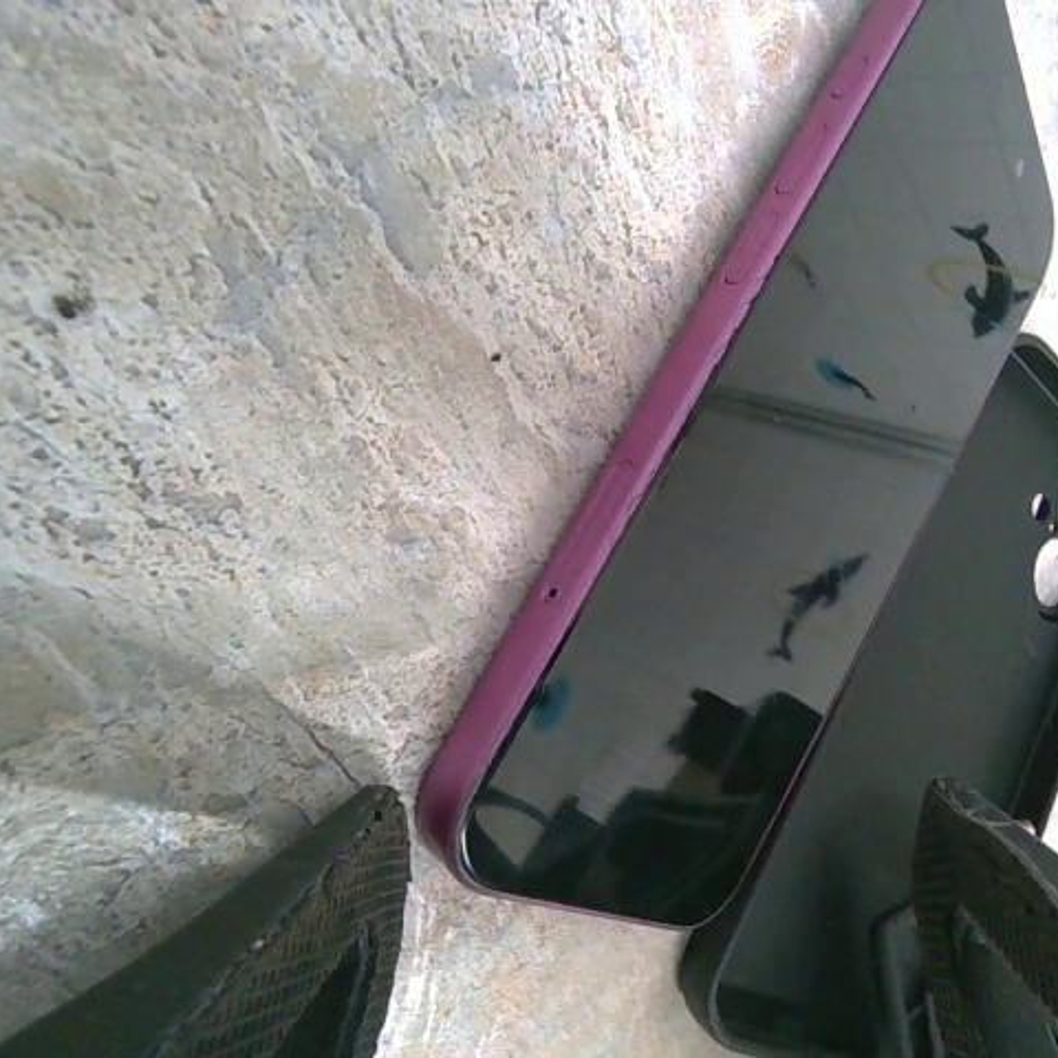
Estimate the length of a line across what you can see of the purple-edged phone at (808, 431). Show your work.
Actual span ~ 14.4 cm
Endpoints: (541, 901), (1017, 67)
Span in pixels = sqrt((1017 - 541)**2 + (901 - 67)**2) = 960 px
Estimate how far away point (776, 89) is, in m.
0.113
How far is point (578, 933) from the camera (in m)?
0.129
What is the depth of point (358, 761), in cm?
9.2
